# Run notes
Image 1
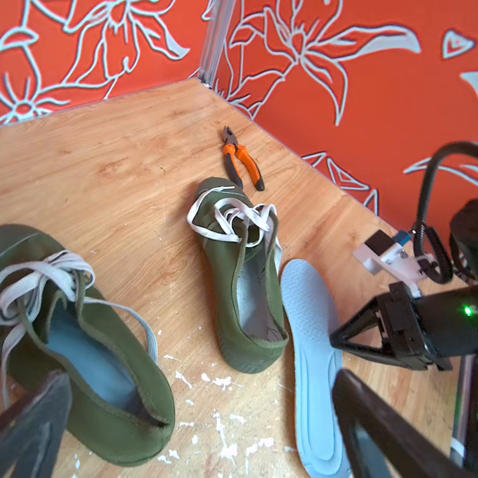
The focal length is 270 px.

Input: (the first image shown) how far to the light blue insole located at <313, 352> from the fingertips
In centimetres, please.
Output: 28.1 cm.
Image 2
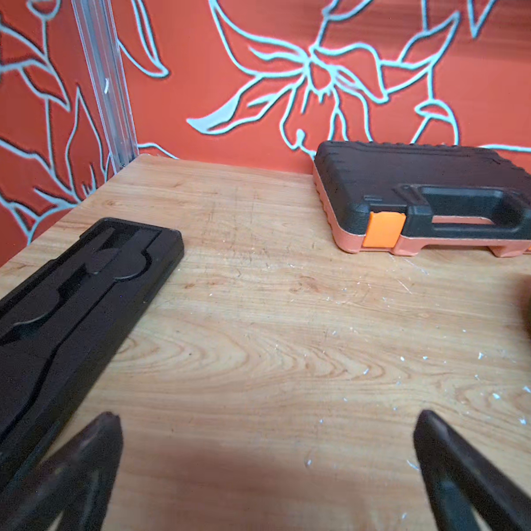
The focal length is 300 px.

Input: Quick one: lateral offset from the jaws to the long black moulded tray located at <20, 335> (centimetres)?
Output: 16.9 cm to the left.
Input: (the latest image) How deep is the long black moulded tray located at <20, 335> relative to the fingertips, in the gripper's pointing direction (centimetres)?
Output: 9.8 cm.
